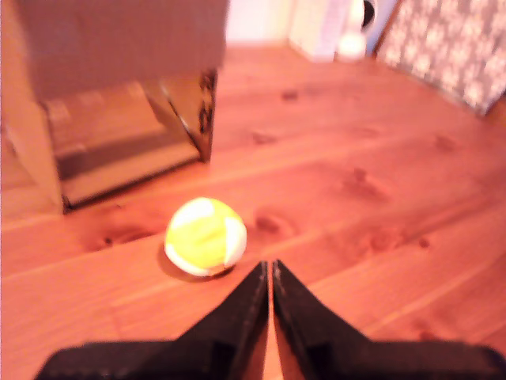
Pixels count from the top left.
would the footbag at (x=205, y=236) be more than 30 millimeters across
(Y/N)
Y.

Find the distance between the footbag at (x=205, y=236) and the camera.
254 millimeters.

